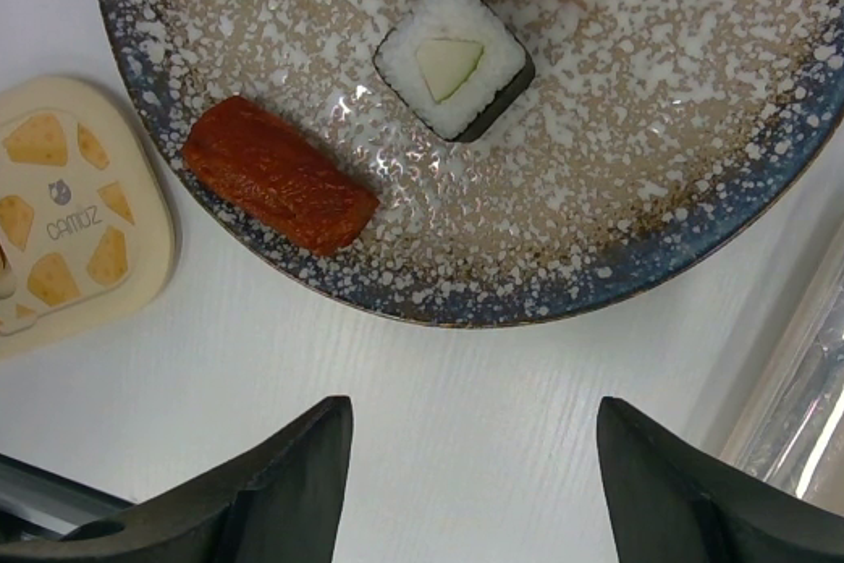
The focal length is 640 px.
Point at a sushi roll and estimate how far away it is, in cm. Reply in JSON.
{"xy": [453, 63], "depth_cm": 20.5}
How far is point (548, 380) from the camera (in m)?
0.26
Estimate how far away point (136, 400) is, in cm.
29.7
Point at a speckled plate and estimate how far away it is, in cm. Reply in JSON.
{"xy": [705, 65], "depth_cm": 21.3}
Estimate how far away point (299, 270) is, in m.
0.24
